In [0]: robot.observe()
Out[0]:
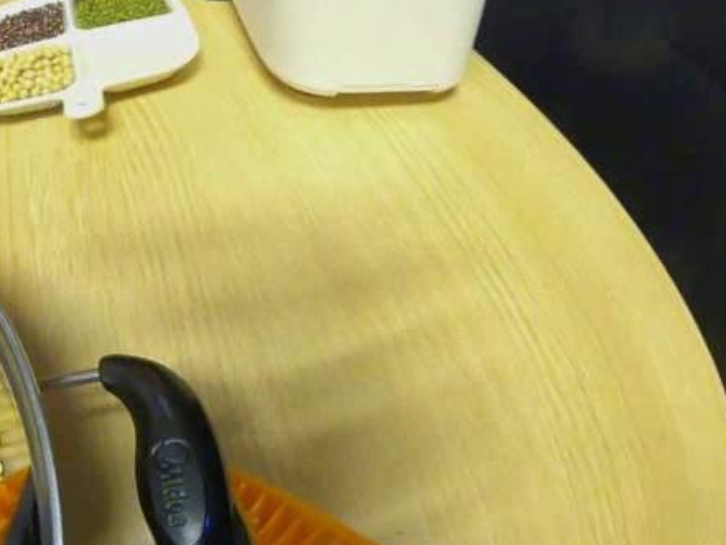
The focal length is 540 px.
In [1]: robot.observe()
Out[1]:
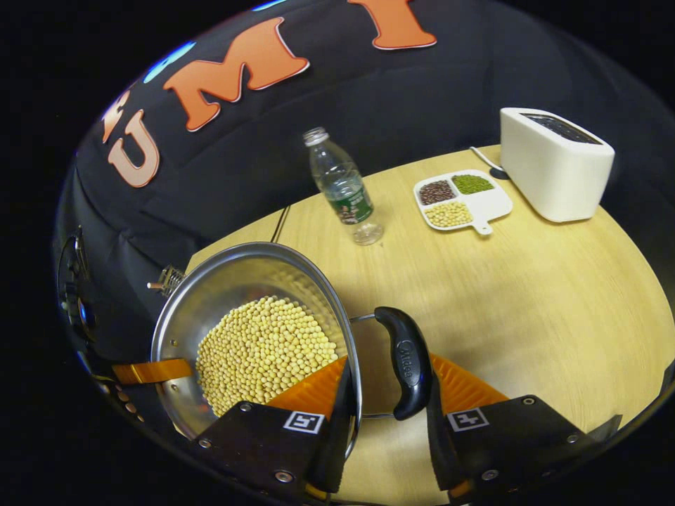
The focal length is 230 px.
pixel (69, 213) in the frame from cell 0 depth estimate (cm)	22.0
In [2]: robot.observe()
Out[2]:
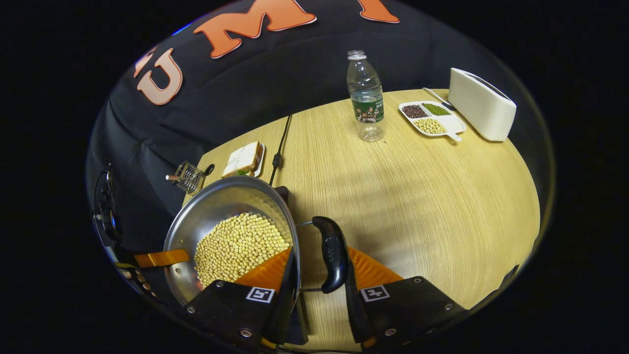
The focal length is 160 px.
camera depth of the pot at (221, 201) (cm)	23.0
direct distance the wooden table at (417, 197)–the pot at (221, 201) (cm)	32.5
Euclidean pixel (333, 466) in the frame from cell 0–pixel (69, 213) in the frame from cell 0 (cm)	17.5
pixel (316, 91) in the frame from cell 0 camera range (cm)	27.6
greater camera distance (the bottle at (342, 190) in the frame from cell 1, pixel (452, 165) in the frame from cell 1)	pixel (452, 165) in the frame from cell 1
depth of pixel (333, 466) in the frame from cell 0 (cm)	18.5
